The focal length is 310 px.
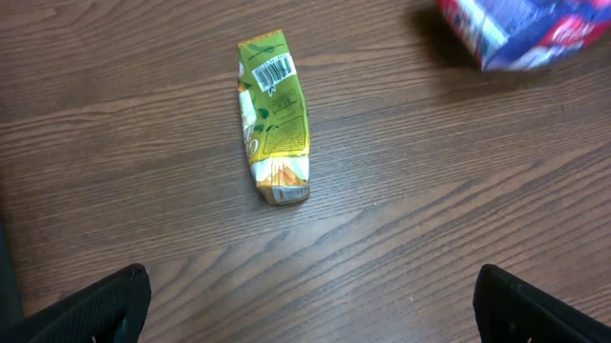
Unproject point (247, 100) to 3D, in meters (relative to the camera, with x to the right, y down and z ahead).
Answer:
(-0.048, -0.059, 0.253)

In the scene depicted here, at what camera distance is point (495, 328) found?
79 mm

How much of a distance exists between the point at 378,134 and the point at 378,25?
128 mm

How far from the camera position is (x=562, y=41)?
274mm

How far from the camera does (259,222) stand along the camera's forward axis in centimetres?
26.7

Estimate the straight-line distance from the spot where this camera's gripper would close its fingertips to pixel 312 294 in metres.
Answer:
0.17

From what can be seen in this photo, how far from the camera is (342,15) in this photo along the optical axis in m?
0.33

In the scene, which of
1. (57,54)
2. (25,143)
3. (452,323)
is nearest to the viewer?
(452,323)

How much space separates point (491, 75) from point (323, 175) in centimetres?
21.0

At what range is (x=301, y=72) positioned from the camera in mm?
310

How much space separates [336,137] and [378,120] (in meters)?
0.04

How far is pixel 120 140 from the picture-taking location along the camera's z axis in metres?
0.28

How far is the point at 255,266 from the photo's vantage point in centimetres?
25.6

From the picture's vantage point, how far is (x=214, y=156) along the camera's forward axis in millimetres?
281

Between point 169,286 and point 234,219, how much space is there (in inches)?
2.88

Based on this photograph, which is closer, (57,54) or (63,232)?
(63,232)

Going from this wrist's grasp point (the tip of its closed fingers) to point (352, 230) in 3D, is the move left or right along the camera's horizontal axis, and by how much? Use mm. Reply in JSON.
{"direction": "right", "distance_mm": 41}

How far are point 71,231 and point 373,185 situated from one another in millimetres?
262

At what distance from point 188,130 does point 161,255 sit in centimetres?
11.4

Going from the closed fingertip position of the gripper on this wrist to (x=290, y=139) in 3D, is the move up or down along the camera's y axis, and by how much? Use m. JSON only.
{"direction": "up", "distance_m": 0.058}

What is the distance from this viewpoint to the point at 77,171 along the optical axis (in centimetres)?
27.2

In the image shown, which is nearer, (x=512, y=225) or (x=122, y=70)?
(x=512, y=225)

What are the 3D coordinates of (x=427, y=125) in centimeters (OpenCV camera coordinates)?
(11.7, -4.6, 30.0)

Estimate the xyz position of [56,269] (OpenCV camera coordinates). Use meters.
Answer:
(-0.203, 0.079, 0.249)

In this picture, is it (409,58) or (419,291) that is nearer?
(419,291)

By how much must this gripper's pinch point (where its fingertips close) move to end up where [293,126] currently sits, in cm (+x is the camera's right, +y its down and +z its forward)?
(-0.9, -6.8, 13.4)

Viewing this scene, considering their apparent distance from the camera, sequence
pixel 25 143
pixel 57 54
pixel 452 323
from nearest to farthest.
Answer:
pixel 452 323 → pixel 25 143 → pixel 57 54
